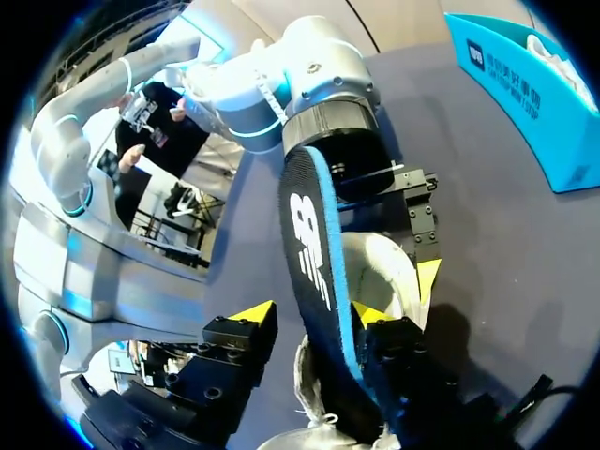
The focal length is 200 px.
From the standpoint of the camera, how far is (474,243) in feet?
0.513

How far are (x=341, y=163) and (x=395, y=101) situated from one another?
0.293m

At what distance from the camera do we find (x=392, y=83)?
0.318 metres

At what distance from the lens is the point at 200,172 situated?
1.109 meters

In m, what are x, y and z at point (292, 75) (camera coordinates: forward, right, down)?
(0.168, -0.023, -0.171)

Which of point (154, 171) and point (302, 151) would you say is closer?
point (302, 151)

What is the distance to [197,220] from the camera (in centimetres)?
234.6

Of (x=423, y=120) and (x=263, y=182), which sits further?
(x=263, y=182)

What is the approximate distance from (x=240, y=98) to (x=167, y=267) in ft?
2.238

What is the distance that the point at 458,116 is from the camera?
0.209 meters

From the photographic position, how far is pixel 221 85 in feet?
0.596

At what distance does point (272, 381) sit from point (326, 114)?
31.3cm

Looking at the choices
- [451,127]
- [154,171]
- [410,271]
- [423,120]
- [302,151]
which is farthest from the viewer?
[154,171]

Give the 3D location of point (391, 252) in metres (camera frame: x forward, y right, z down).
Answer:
(0.144, 0.060, 0.017)

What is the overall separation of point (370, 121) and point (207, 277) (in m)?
0.441

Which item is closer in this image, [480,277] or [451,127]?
[480,277]

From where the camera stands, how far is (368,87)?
0.150m

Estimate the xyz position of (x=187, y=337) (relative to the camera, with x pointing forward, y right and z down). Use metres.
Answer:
(0.585, -0.505, 0.425)

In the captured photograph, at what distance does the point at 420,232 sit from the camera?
13.9 centimetres

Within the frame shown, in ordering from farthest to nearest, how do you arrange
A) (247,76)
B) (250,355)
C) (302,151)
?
(247,76)
(302,151)
(250,355)

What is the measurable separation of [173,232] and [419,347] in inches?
111.12

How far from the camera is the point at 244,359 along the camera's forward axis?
6.4 centimetres

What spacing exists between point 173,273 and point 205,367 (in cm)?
74.4
